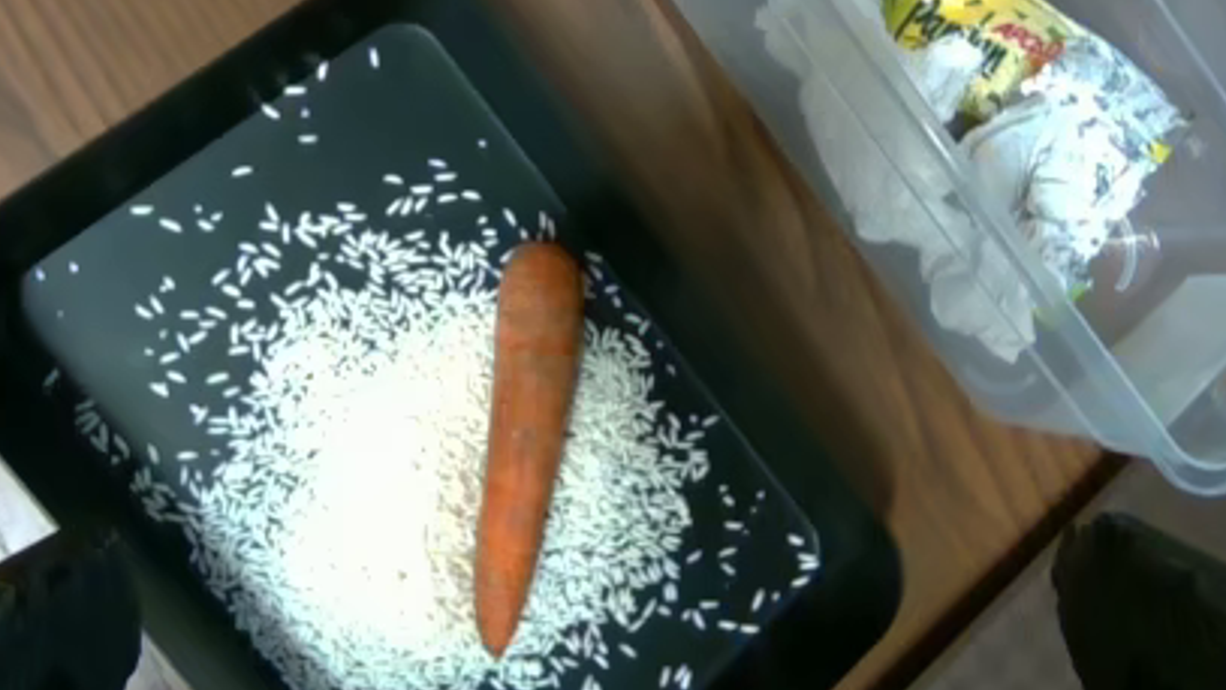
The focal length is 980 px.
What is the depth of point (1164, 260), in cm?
38.7
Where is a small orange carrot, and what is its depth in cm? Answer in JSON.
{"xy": [540, 293], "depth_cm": 31.1}
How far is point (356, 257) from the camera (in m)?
0.323
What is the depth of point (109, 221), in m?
0.306
